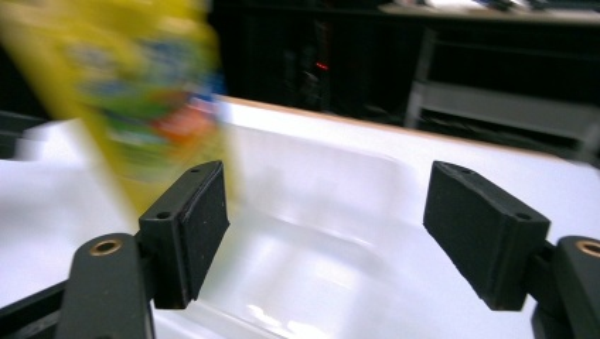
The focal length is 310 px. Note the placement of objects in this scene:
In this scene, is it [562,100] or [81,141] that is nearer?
[81,141]

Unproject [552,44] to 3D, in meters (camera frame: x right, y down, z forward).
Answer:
(1.108, -0.547, 1.336)

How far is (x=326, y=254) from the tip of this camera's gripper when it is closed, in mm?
185

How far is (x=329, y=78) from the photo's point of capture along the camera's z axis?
6.323 feet

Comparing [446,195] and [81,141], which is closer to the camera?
[446,195]

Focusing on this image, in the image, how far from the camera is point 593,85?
1312 millimetres

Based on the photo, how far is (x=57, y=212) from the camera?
1.073 ft

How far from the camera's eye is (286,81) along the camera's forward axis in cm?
175.4

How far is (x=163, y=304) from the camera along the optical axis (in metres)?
0.07

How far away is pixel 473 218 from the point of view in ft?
0.26

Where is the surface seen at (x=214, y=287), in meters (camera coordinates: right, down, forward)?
(-0.070, 0.097, 0.252)

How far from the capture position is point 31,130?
0.991 feet

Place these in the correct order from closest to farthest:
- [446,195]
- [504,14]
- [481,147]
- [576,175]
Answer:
[446,195] → [576,175] → [481,147] → [504,14]

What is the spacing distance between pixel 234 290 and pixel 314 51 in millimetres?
1907

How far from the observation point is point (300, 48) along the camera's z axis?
191.9cm

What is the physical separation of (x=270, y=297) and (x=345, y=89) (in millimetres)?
1671

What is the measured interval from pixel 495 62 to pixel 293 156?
159.5cm

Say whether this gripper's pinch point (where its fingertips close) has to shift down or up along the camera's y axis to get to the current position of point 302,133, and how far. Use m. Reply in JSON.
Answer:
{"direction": "up", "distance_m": 0.062}

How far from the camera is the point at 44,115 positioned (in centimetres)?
103.4

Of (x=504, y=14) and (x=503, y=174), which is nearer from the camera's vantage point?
(x=503, y=174)

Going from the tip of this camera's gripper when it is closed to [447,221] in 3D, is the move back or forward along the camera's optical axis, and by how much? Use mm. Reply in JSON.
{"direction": "back", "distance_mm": 22}

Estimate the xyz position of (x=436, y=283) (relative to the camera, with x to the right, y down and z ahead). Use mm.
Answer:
(115, 96, 256)

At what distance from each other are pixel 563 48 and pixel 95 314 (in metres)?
1.82

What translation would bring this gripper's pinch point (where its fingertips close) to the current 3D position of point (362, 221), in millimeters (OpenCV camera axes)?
(57, 47, 206)

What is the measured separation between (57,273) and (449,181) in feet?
1.04

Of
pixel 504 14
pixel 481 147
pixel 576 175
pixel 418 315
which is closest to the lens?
pixel 418 315

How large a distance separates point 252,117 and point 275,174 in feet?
0.82
